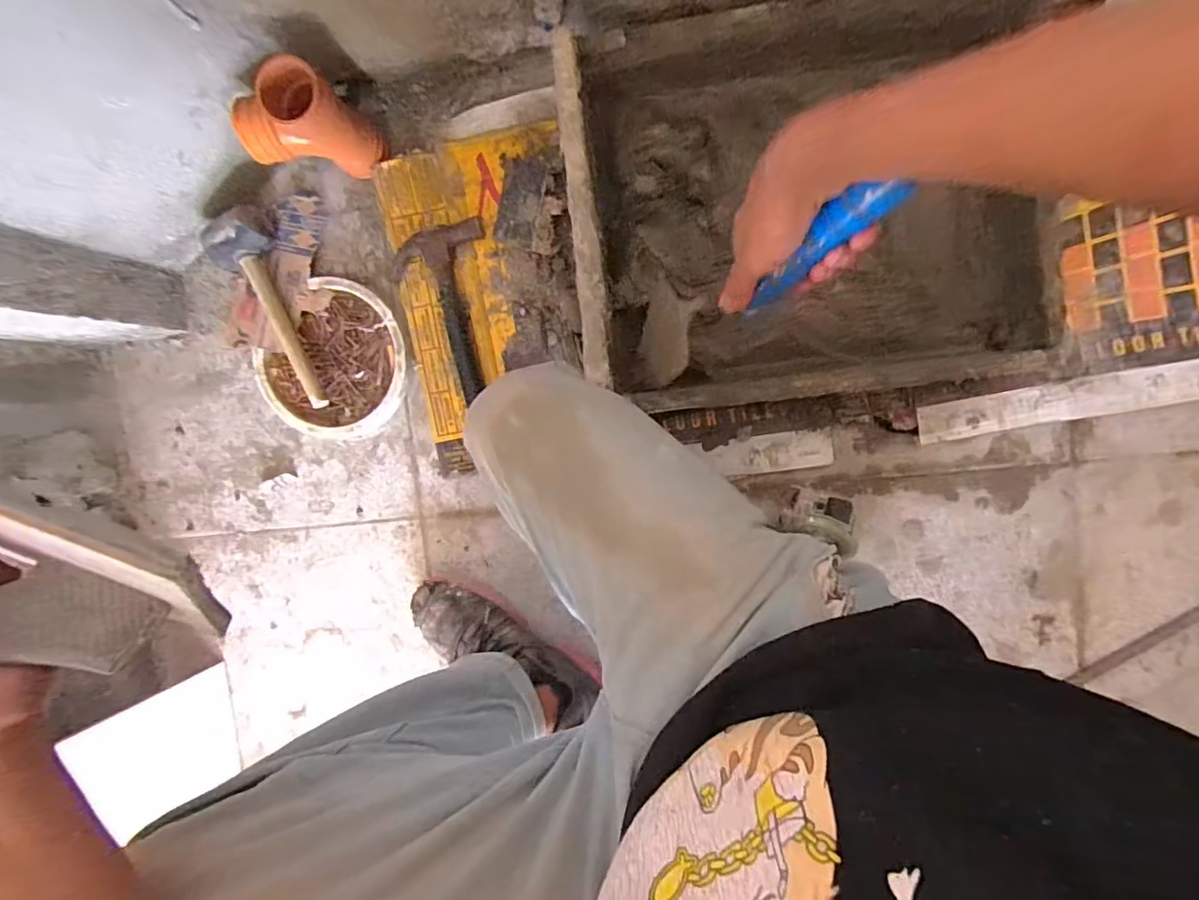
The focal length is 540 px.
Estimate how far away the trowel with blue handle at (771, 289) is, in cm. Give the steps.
Edge pixels: (649, 381), (908, 182)
Physical size across the line of sight ≈ 26.0 cm
Size in the image = √((908 − 649)² + (381 − 182)²) = 327 px
Distance from the camera = focal length × physical size / size in the image = 540 × 26.0 / 327 = 42.9 cm
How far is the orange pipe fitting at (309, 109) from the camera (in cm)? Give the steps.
Edge pixels: (257, 68), (369, 178)
Physical size across the line of sight ≈ 17.3 cm
Size in the image = √((369 − 257)² + (178 − 68)²) = 157 px
Distance from the camera = focal length × physical size / size in the image = 540 × 17.3 / 157 = 59.5 cm
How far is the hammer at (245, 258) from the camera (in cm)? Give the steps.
Edge pixels: (206, 225), (329, 405)
Physical size across the line of sight ≈ 26.8 cm
Size in the image = √((329 − 206)² + (405 − 225)²) = 218 px
Distance from the camera = focal length × physical size / size in the image = 540 × 26.8 / 218 = 66.4 cm
